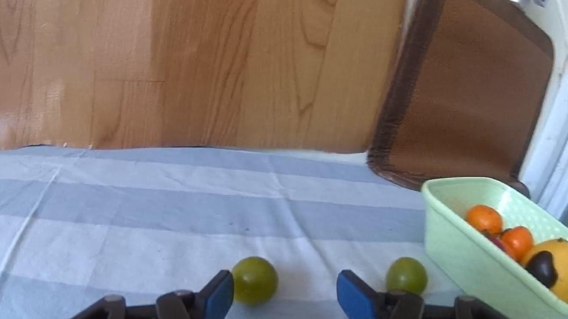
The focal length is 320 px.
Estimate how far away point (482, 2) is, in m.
0.307
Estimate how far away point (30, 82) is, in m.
0.262
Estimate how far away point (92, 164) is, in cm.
27.4
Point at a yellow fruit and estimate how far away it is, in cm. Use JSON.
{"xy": [560, 246], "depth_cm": 18.4}
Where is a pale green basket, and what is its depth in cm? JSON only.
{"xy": [485, 273], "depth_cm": 18.9}
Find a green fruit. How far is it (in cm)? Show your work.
Location: (254, 275)
Endpoints: (252, 257), (258, 304)
Size in the image = sqrt((258 - 252)^2 + (304 - 257)^2) = 47 px
True size: about 2.6 cm
Distance from the camera = focal length * true size / size in the image = 320 * 2.6 / 47 = 17.7 cm
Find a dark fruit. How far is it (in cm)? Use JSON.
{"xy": [542, 267], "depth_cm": 17.0}
